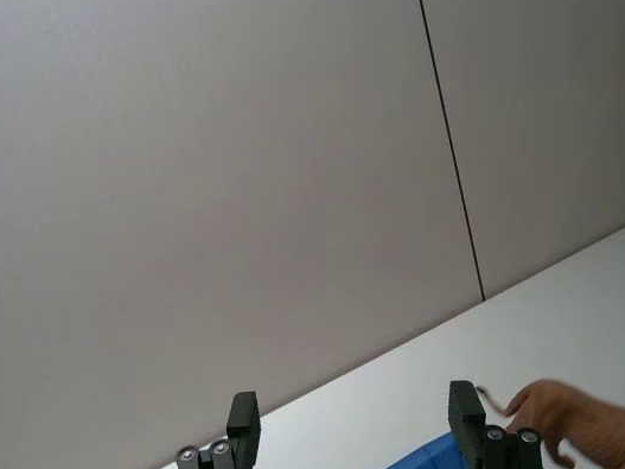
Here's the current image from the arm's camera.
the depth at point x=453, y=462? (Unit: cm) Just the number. 34.6
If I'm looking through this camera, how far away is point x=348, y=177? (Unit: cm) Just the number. 56.8
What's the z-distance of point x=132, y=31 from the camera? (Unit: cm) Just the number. 46.2
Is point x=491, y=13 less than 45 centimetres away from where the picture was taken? nope
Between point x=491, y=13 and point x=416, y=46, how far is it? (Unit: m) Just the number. 0.120
